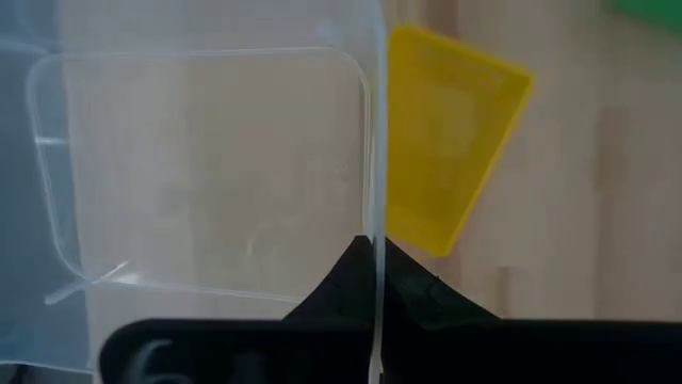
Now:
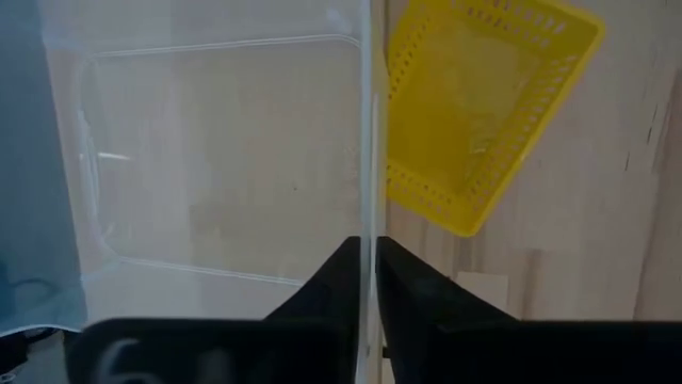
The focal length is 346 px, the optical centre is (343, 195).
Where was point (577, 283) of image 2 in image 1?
[543, 295]
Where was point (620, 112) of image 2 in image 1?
[559, 145]
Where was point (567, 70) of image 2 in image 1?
[509, 113]
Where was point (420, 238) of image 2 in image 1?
hidden
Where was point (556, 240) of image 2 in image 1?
[521, 257]
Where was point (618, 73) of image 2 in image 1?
[553, 113]
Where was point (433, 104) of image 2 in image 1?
[404, 144]
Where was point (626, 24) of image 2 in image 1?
[552, 75]
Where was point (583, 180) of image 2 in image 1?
[536, 203]
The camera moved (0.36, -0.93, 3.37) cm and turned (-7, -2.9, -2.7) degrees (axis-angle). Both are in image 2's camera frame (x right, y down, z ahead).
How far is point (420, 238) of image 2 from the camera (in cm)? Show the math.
Same point in image 1: hidden, so can't triangulate
Estimated depth ≈ 30.6 cm
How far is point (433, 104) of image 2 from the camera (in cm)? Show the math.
Same point in image 1: (404, 144)
Lens distortion: small
Corrected for the turn = (404, 144) rotated by (7, 2.9, 2.7) degrees = (428, 103)
Shift in x = 428 − 433 = -5 px, too small to triangulate
Estimated depth ≈ 28.0 cm
